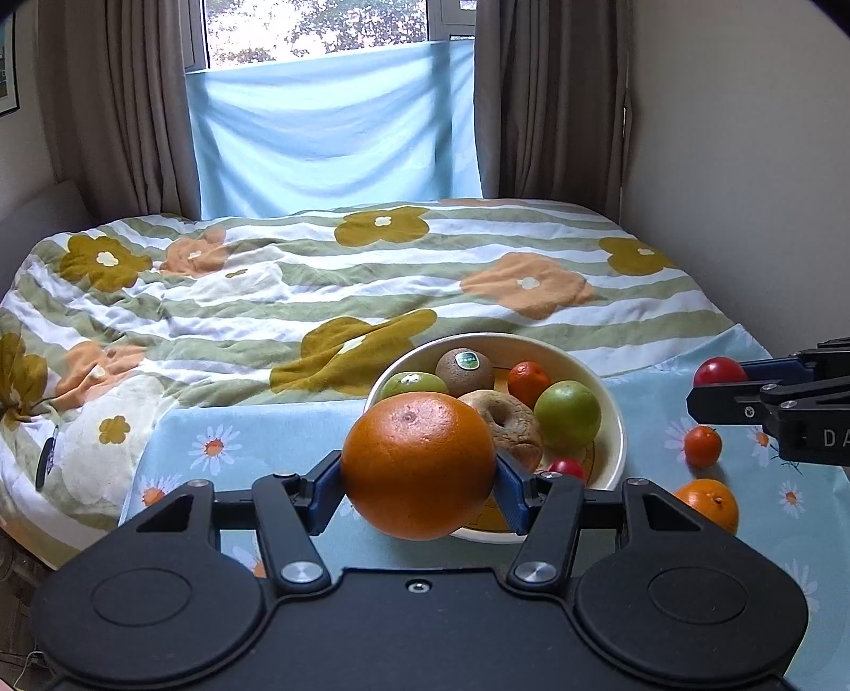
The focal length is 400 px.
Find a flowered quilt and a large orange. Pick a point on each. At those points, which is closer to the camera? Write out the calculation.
Flowered quilt: pixel (128, 320), depth ≈ 80.5 cm
Large orange: pixel (420, 454), depth ≈ 11.6 cm
Compare the depths: 11.6 < 80.5
Closer to the camera: large orange
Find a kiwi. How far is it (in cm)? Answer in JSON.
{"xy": [465, 370], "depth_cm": 31.6}
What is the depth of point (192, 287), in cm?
91.1
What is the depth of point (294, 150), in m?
1.305
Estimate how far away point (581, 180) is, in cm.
130.7
